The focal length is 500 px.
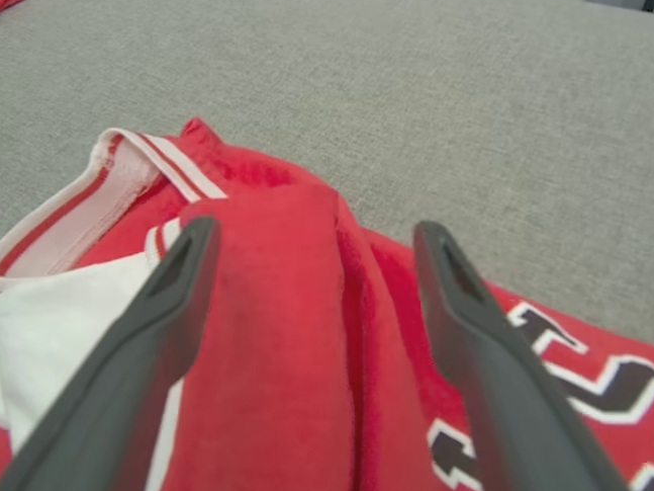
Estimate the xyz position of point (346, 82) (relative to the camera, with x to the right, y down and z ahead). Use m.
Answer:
(0.009, -0.082, 0.241)

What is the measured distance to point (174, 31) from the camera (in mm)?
293

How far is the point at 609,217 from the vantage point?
0.582ft

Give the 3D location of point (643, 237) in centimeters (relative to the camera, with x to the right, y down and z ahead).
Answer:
(11.0, -0.3, 17.1)

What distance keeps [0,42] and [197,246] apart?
12.83 inches

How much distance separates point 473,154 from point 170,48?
0.619 ft

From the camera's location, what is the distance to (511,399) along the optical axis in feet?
0.23

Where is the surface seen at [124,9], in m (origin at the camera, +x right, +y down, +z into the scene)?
(-0.139, -0.162, 0.323)

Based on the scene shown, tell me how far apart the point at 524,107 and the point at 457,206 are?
0.07 metres

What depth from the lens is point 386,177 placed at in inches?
7.83

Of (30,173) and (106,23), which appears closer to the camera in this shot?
(30,173)

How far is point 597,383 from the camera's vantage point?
4.43 inches

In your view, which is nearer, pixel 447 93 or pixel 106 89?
pixel 447 93

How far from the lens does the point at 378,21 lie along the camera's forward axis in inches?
11.00

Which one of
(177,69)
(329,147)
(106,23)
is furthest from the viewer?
(106,23)

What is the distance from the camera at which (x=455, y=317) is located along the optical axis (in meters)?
0.08

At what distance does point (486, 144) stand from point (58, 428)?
0.19m

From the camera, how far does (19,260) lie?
157 mm

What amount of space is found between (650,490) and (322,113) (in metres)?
0.18

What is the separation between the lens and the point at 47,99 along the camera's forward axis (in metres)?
0.26

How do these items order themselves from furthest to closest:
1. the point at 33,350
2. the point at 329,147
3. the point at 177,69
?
the point at 177,69 → the point at 329,147 → the point at 33,350

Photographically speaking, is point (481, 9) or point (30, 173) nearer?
point (30, 173)
